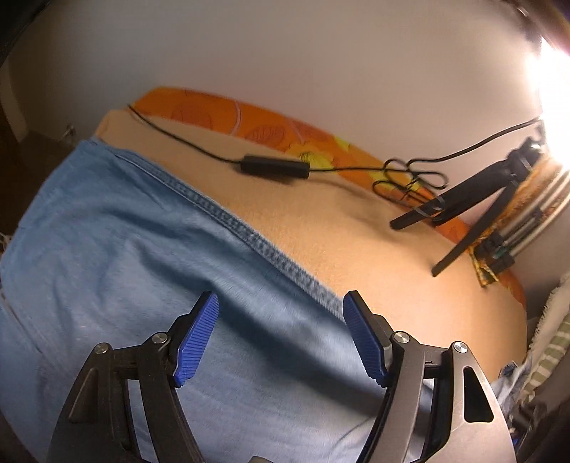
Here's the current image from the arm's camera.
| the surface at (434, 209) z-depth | 0.172 m. |
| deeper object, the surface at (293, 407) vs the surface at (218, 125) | The surface at (218, 125). |
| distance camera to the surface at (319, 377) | 0.142 m. |
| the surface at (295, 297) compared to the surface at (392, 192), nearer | The surface at (295, 297). |
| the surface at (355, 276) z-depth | 0.190 m. |
